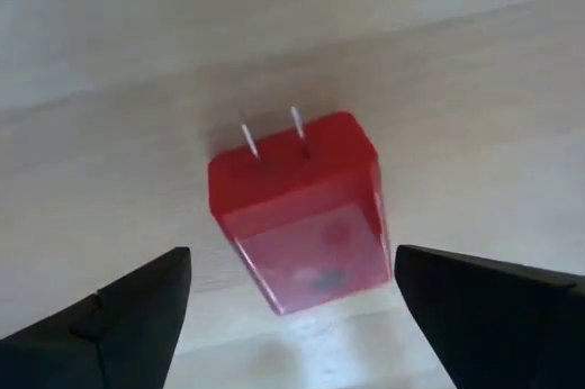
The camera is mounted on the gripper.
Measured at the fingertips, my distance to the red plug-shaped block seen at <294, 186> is 2.7 centimeters.
